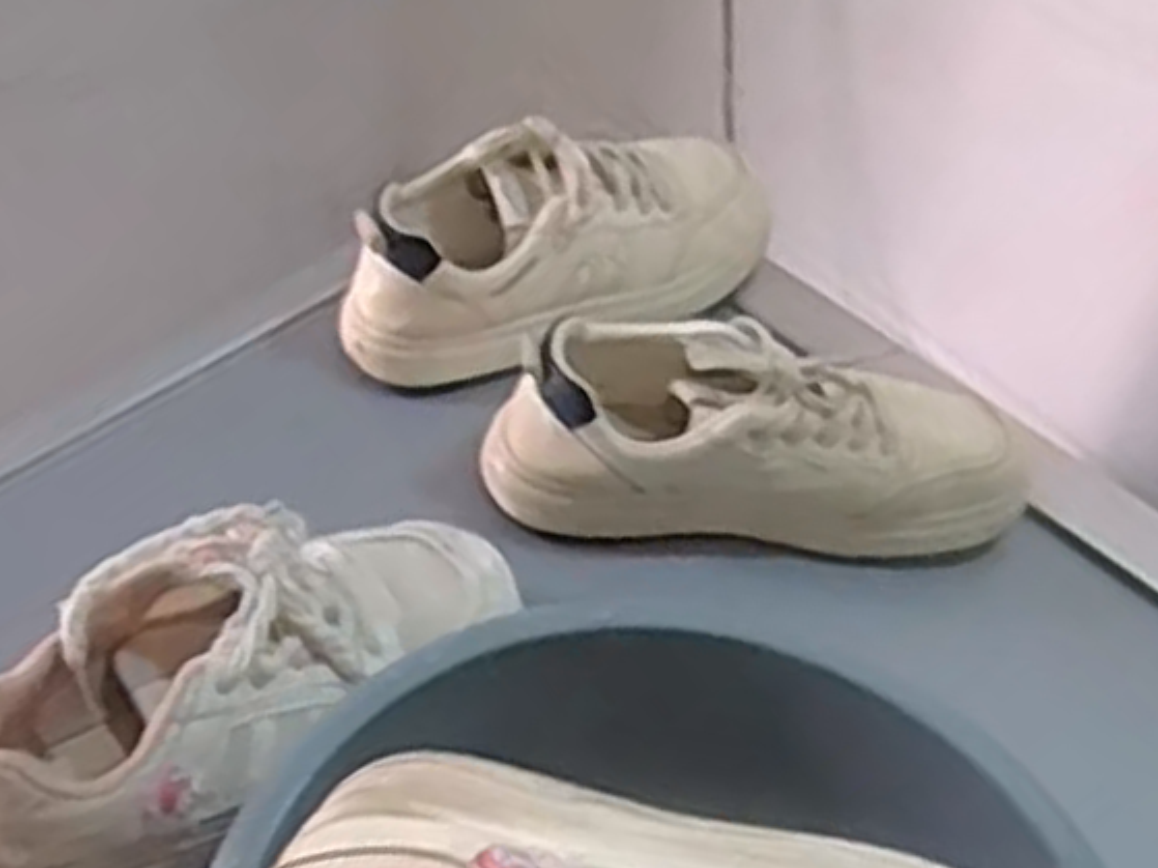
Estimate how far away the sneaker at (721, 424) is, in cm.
69.3
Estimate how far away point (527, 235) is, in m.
0.733
